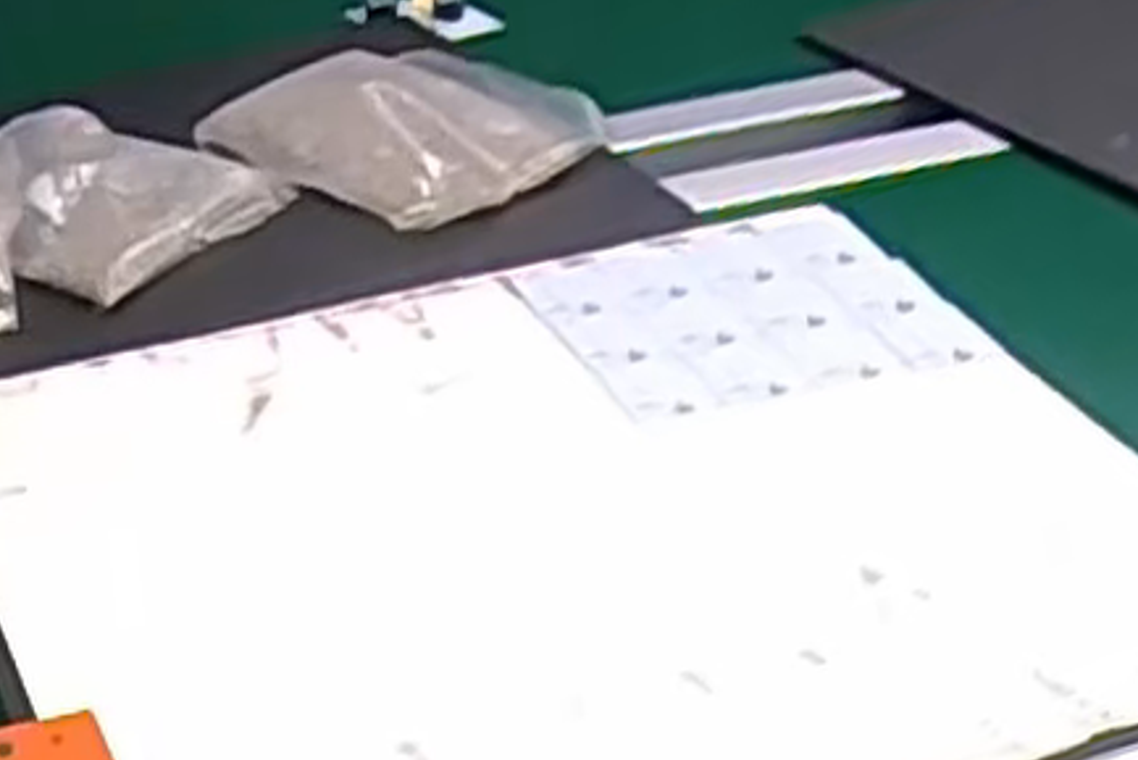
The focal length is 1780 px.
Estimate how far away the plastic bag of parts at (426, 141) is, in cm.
97.7
